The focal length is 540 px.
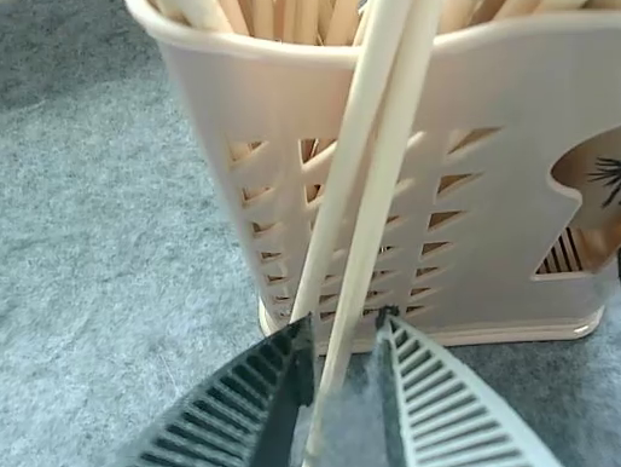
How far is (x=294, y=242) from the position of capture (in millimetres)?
148

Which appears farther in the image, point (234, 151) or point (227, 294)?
point (227, 294)

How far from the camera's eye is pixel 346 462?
199 millimetres

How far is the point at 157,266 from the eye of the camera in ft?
0.824

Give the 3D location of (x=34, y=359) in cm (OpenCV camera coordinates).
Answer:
(-11.5, 5.3, 23.1)

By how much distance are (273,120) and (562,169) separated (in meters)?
0.077

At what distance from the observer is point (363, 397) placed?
0.695ft

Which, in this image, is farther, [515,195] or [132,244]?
[132,244]

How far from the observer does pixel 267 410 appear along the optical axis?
0.101 metres

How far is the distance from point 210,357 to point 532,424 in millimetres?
129

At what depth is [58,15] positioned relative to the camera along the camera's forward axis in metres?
0.352

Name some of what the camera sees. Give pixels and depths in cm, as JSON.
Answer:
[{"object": "basket", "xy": [486, 121], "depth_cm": 10.6}]

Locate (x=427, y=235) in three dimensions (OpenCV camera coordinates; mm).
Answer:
(31, 0, 146)

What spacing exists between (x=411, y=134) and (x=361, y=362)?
0.435 feet

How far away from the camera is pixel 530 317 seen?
20.6cm

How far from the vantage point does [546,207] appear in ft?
0.445

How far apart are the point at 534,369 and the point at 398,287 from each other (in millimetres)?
81

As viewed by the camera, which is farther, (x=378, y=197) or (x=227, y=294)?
(x=227, y=294)
